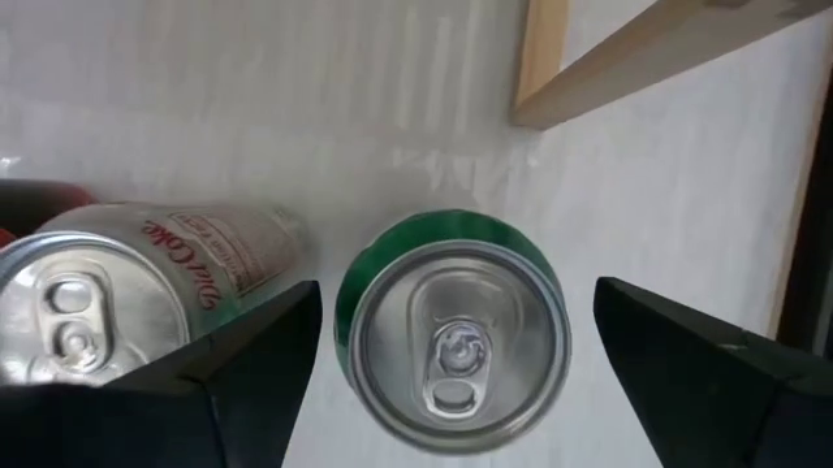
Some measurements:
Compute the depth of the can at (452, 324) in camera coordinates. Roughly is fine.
9cm

